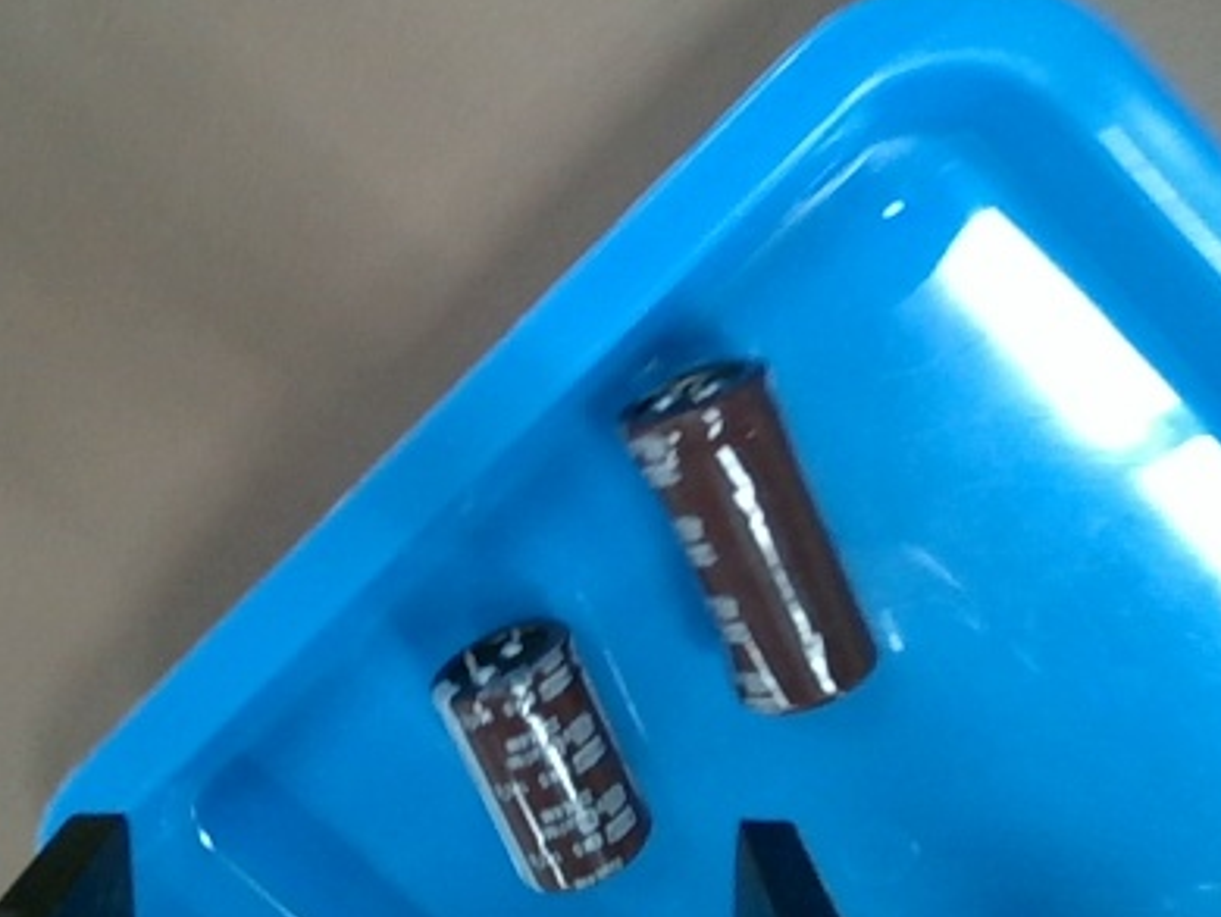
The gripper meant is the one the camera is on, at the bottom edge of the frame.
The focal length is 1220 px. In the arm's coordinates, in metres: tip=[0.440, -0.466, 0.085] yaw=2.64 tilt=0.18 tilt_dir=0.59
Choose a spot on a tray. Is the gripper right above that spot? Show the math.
Tray: pixel (1163, 514)
Where the gripper would land: (479, 695)
Error right in the picture ≈ 0.131 m
Error up in the picture ≈ 0.027 m
Picture right, in the arm's axes = (cos(yaw), sin(yaw)) = (cos(2.64), sin(2.64)) = (-0.877, 0.481)
Picture up, in the arm's axes = (-sin(yaw), cos(yaw)) = (-0.481, -0.877)
Move = error right × picture right + error up × picture up = 0.131 × (-0.877, 0.481) + 0.027 × (-0.481, -0.877) = (-0.128, 0.039) m
Goal = tip + move = (0.440, -0.466) + (-0.128, 0.039) = (0.312, -0.427) m
Distance to move = √((-0.128)² + 0.039²) = 0.134 m
Lined up (within 0.02 m)? 0.134 ≥ 0.02, so no
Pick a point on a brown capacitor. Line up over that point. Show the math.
Brown capacitor: pixel (709, 442)
Where the gripper would land: (479, 695)
Error right in the picture ≈ 0.041 m
Error up in the picture ≈ 0.049 m
Picture right, in the arm's axes = (cos(yaw), sin(yaw)) = (cos(2.64), sin(2.64)) = (-0.877, 0.481)
Picture up, in the arm's axes = (-sin(yaw), cos(yaw)) = (-0.481, -0.877)
Move = error right × picture right + error up × picture up = 0.041 × (-0.877, 0.481) + 0.049 × (-0.481, -0.877) = (-0.060, -0.023) m
Goal = tip + move = (0.440, -0.466) + (-0.060, -0.023) = (0.380, -0.489) m
Distance to move = √((-0.060)² + (-0.023)²) = 0.064 m
Lined up already (within 0.02 m)? 0.064 ≥ 0.02, so no
